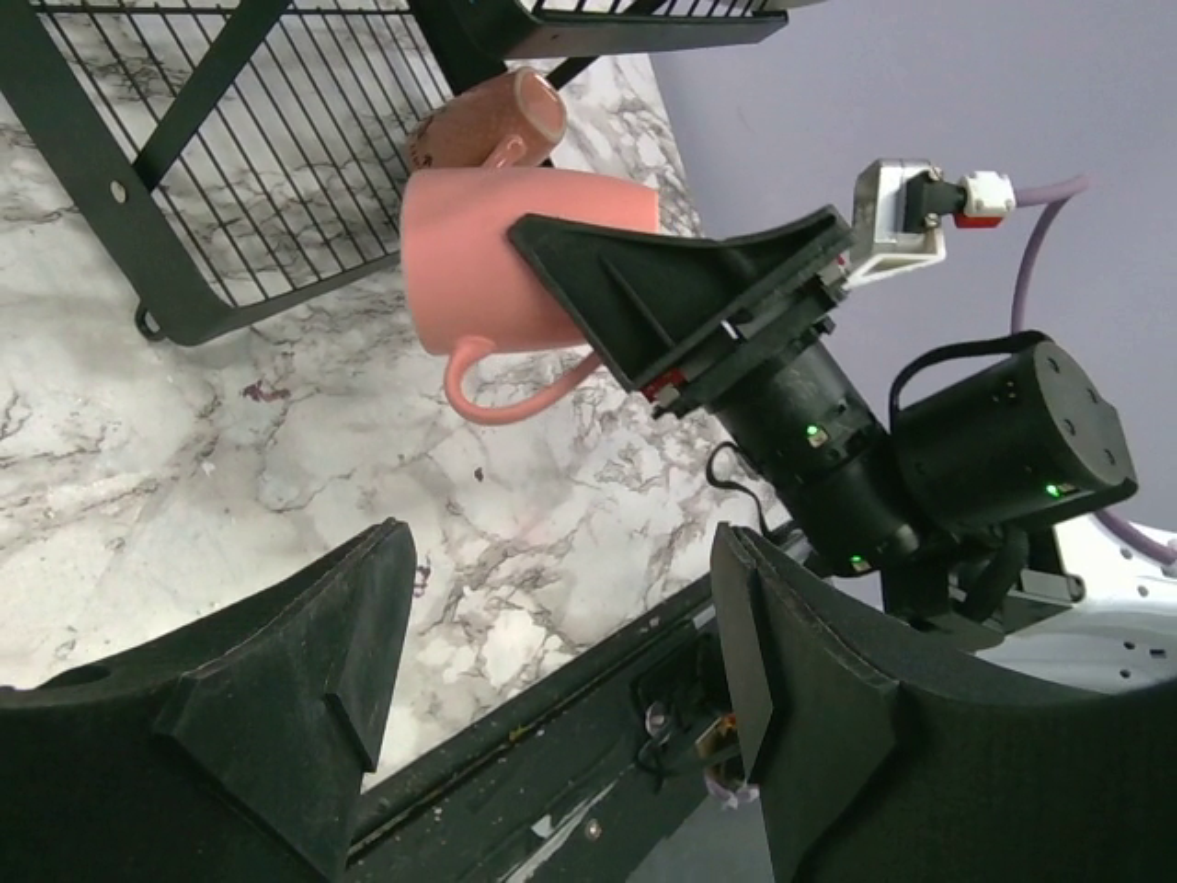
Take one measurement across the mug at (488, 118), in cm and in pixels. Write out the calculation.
Actual size ~ 8.7 cm
Edges: (424, 121), (565, 115)
Size in pixels = sqrt((565 - 424)**2 + (121 - 115)**2) = 141 px
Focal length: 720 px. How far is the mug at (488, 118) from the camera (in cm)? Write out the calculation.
Distance = focal length * actual size / size in pixels = 720 * 8.7 / 141 = 44.4 cm
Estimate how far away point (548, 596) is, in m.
0.495
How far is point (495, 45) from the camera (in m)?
0.199
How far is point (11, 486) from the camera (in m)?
0.279
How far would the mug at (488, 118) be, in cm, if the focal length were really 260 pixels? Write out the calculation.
Distance = focal length * actual size / size in pixels = 260 * 8.7 / 141 = 16.0 cm
